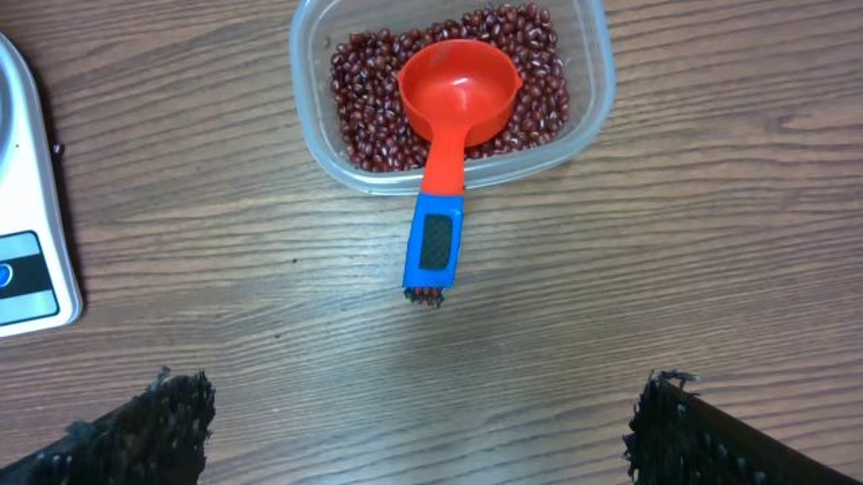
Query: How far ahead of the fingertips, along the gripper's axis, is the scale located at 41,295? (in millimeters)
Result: 163
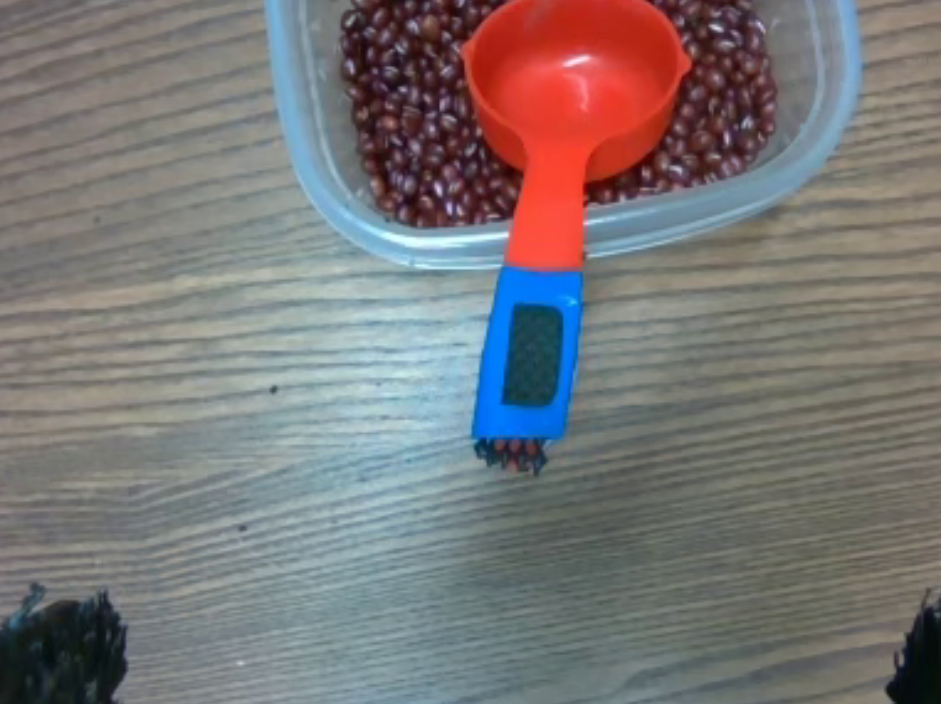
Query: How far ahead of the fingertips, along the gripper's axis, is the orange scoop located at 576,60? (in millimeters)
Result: 209
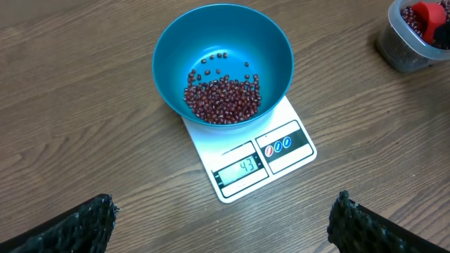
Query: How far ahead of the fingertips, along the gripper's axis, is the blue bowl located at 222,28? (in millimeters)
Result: 281
